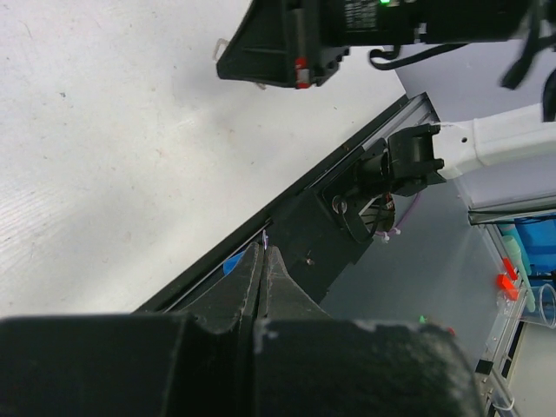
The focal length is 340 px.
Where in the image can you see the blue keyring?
(233,264)

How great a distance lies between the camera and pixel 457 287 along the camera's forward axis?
687 mm

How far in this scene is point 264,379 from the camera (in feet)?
0.099

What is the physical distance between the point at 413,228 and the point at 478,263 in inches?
9.50

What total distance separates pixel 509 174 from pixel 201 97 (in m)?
0.637

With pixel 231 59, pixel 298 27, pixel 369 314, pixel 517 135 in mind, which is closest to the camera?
pixel 298 27

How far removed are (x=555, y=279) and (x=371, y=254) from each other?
1287 mm

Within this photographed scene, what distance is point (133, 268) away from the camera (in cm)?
35.4

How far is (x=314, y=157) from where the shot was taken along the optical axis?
52.2 centimetres

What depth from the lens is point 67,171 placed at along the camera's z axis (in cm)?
33.4

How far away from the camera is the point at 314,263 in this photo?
1.585 feet

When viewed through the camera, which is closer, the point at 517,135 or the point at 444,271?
the point at 517,135

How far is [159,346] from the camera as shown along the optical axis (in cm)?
3.2

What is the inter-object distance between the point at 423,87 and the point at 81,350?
2.662 feet

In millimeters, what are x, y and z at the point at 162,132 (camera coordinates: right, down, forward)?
(-131, -93, 395)

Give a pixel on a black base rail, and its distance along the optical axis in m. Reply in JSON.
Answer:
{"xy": [305, 226], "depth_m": 0.488}

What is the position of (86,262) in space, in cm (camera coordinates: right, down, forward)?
(-18.5, 4.9, 33.0)

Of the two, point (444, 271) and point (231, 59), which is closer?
point (231, 59)

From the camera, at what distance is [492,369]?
2.176 feet
